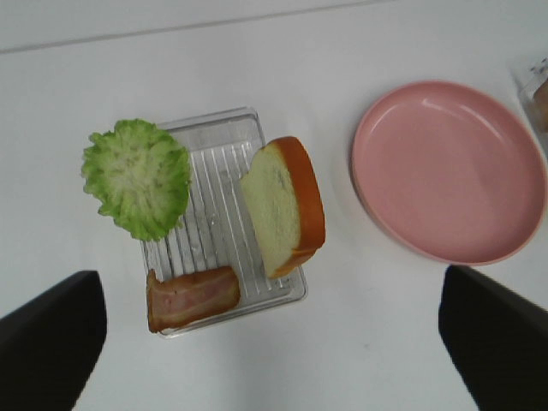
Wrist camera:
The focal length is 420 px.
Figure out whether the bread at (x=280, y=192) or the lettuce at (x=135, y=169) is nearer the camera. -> bread
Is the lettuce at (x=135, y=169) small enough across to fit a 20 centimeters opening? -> yes
